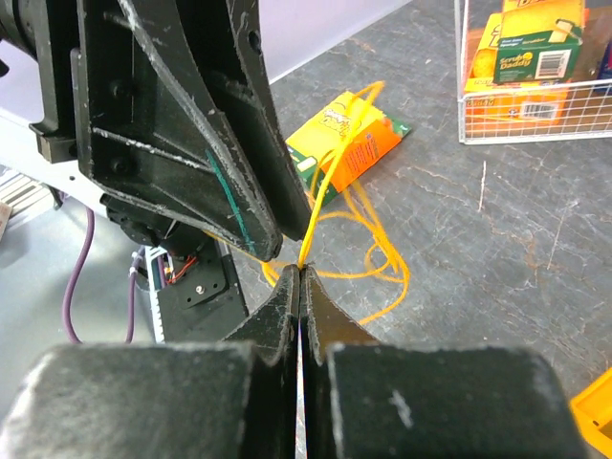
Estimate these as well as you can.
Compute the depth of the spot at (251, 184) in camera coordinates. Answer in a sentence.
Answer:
That's 5.0 inches.
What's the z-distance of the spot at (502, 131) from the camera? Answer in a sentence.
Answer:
It's roughly 17.0 inches from the lens.
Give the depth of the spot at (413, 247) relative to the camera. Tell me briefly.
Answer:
Somewhere near 16.5 inches.
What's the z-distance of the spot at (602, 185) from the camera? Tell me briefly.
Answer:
Roughly 14.9 inches from the viewpoint.
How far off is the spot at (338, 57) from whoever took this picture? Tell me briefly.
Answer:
Looks like 24.3 inches.
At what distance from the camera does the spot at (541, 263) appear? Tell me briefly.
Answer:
Approximately 14.3 inches.
